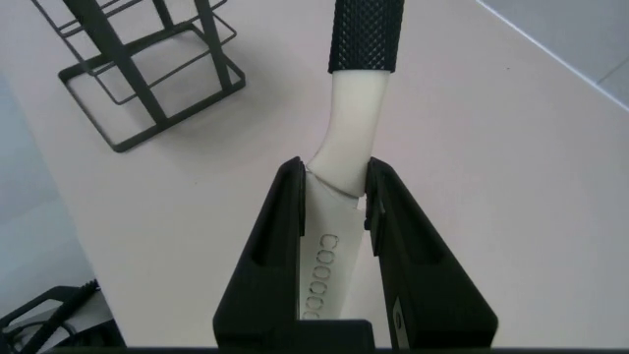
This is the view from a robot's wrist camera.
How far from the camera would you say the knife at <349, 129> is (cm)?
In camera coordinates, the knife at <349, 129> has a depth of 10.4 centimeters.

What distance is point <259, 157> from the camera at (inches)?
Point <259, 157> appears at a camera distance of 12.1 inches.

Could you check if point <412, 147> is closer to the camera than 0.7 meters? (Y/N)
Y

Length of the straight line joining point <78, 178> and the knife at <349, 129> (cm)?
The direct distance between point <78, 178> and the knife at <349, 129> works out to 29.2 centimeters.

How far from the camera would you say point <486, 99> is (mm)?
Point <486, 99> has a depth from the camera of 358 millimeters.

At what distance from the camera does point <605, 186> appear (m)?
Point <605, 186> is at a depth of 0.321 meters.

